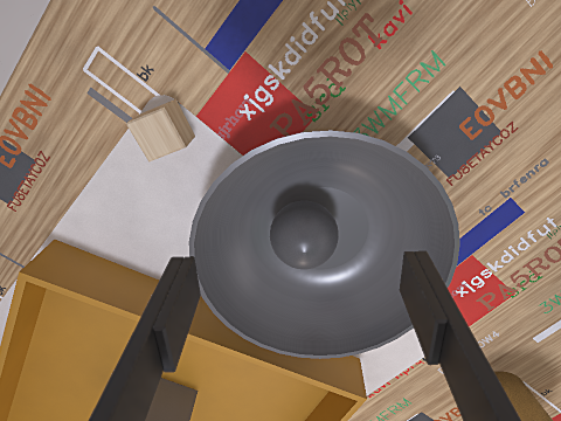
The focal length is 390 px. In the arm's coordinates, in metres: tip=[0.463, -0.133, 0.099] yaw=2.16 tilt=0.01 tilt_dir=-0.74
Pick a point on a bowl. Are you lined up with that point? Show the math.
Bowl: at (364, 262)
Spot straight below the gripper: (299, 140)
Offset right in the picture ≈ 0.045 m
Offset up in the picture ≈ -0.100 m
Picture right, in the arm's axes = (cos(yaw), sin(yaw)) = (cos(2.16), sin(2.16)) = (-0.556, 0.831)
Picture up, in the arm's axes = (-sin(yaw), cos(yaw)) = (-0.831, -0.556)
Move = offset right × picture right + offset up × picture up = 0.045 × (-0.556, 0.831) + (-0.100) × (-0.831, -0.556) = (0.058, 0.093) m
New position = tip + move = (0.463, -0.133) + (0.058, 0.093) = (0.521, -0.040) m
Length of the move = √(0.058² + 0.093²) = 0.110 m
Lined up (within 0.02 m)? 0.110 ≥ 0.02, so no
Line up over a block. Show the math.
Block: at (161, 130)
Spot straight below the gripper: (299, 140)
Offset right in the picture ≈ -0.076 m
Offset up in the picture ≈ 0.003 m
Picture right, in the arm's axes = (cos(yaw), sin(yaw)) = (cos(2.16), sin(2.16)) = (-0.556, 0.831)
Picture up, in the arm's axes = (-sin(yaw), cos(yaw)) = (-0.831, -0.556)
Move = offset right × picture right + offset up × picture up = -0.076 × (-0.556, 0.831) + 0.003 × (-0.831, -0.556) = (0.040, -0.065) m
New position = tip + move = (0.463, -0.133) + (0.040, -0.065) = (0.503, -0.198) m
Length of the move = √(0.040² + (-0.065)²) = 0.076 m
Lined up already (within 0.02 m)? 0.076 ≥ 0.02, so no
